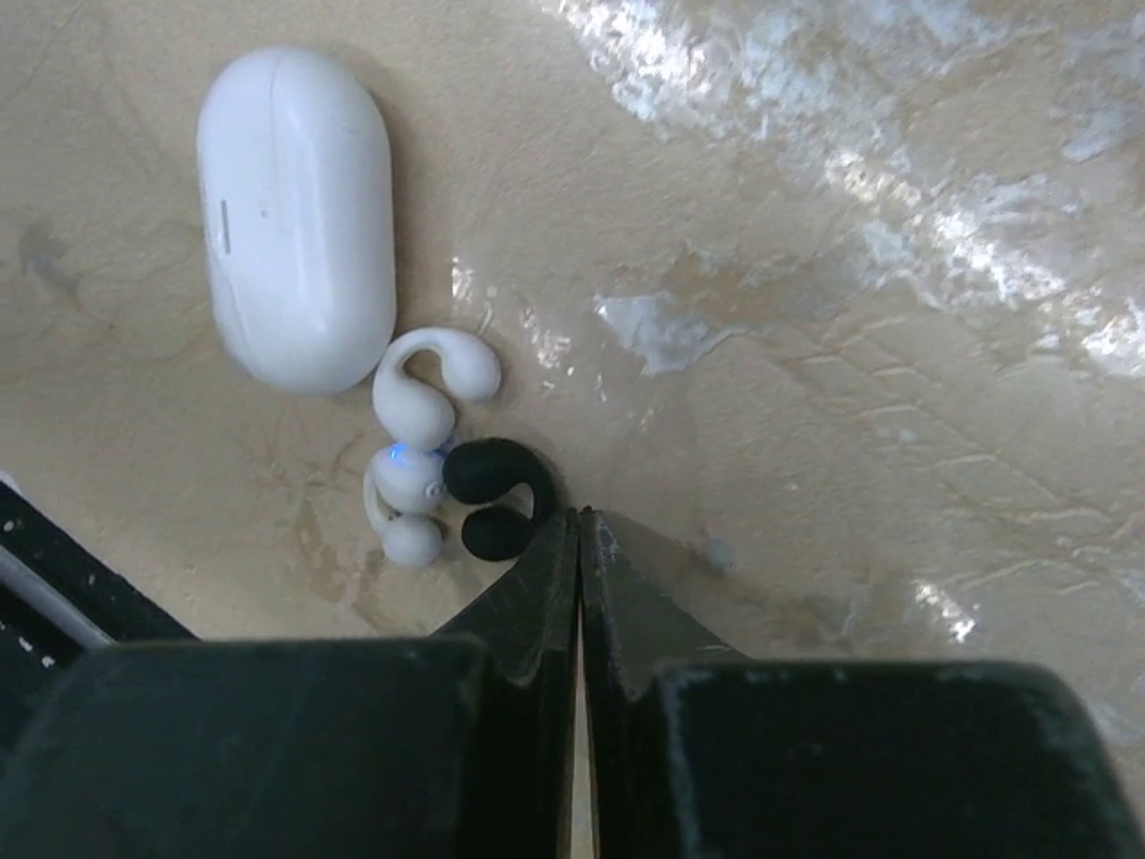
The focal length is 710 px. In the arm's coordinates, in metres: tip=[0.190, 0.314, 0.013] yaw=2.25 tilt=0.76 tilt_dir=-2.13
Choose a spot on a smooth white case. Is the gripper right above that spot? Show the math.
Smooth white case: pixel (292, 133)
Spot straight below the gripper: (584, 521)
Offset right in the image: about -0.047 m
Offset up in the image: about 0.077 m
Image right, in the arm's axes = (cos(yaw), sin(yaw)) = (cos(2.25), sin(2.25)) = (-0.628, 0.778)
Image up, in the arm's axes = (-sin(yaw), cos(yaw)) = (-0.778, -0.628)
Move = offset right * image right + offset up * image up = -0.047 * (-0.628, 0.778) + 0.077 * (-0.778, -0.628) = (-0.030, -0.085) m
New position = tip + move = (0.190, 0.314) + (-0.030, -0.085) = (0.160, 0.229) m
Length of the move = sqrt((-0.030)^2 + (-0.085)^2) = 0.090 m
Lined up (within 0.02 m)? 0.090 >= 0.02, so no
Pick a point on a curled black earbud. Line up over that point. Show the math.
Curled black earbud: pixel (483, 469)
Spot straight below the gripper: (584, 521)
Offset right in the image: about -0.018 m
Offset up in the image: about 0.012 m
Image right, in the arm's axes = (cos(yaw), sin(yaw)) = (cos(2.25), sin(2.25)) = (-0.628, 0.778)
Image up, in the arm's axes = (-sin(yaw), cos(yaw)) = (-0.778, -0.628)
Move = offset right * image right + offset up * image up = -0.018 * (-0.628, 0.778) + 0.012 * (-0.778, -0.628) = (0.002, -0.022) m
New position = tip + move = (0.190, 0.314) + (0.002, -0.022) = (0.192, 0.292) m
Length of the move = sqrt(0.002^2 + (-0.022)^2) = 0.022 m
Lined up before moving (within 0.02 m)? 0.022 >= 0.02, so no
